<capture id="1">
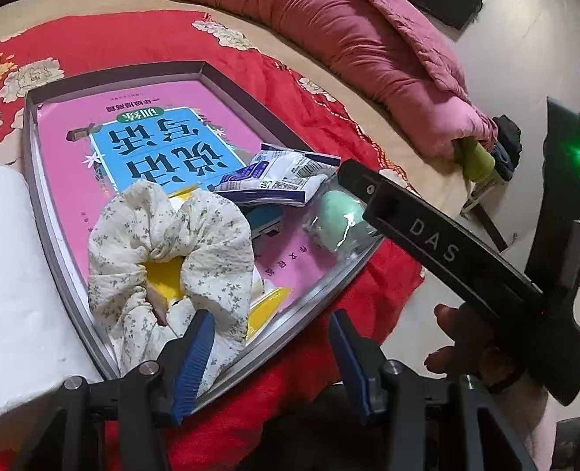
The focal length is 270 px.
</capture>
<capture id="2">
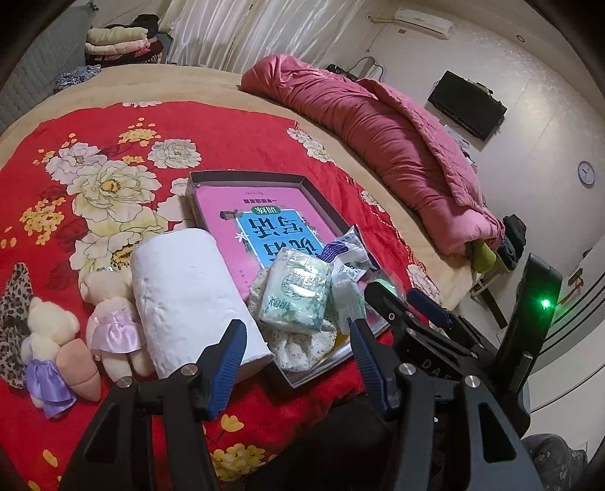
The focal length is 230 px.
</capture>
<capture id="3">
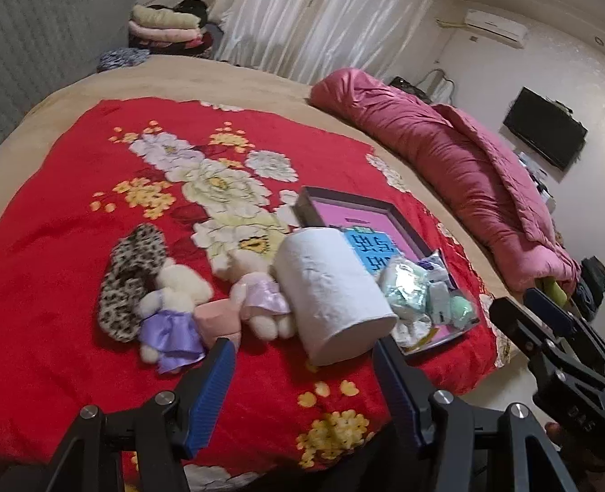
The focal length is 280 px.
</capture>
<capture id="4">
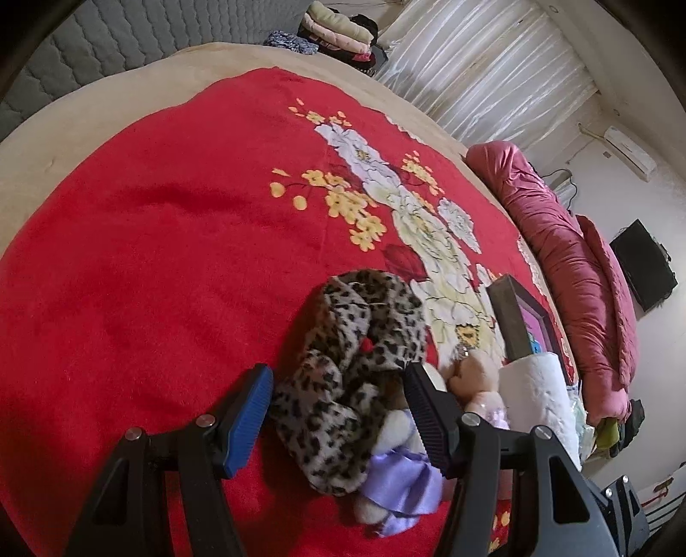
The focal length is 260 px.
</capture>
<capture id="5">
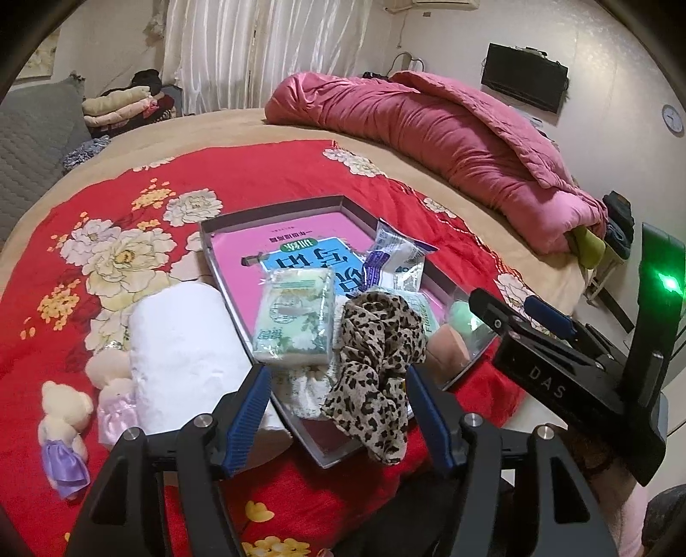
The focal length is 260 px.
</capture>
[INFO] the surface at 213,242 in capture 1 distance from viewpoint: 13cm
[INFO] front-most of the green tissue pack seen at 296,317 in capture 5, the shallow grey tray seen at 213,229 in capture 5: The green tissue pack
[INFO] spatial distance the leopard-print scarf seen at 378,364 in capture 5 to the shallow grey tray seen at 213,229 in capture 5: 27cm
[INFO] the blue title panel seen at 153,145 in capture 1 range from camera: 20cm
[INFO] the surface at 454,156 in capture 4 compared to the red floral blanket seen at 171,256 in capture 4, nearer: The red floral blanket seen at 171,256 in capture 4
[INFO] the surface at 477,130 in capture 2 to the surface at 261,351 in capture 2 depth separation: 128cm
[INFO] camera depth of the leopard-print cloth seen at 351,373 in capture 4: 11cm
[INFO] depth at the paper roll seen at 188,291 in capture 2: 15cm
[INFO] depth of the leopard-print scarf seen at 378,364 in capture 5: 15cm
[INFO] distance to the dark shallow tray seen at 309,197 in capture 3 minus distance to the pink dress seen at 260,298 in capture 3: 17cm
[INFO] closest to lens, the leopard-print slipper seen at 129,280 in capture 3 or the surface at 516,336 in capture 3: The surface at 516,336 in capture 3
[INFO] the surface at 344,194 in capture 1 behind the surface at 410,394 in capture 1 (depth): 16cm
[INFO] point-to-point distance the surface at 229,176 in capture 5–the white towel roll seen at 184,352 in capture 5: 46cm
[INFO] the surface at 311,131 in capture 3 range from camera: 78cm
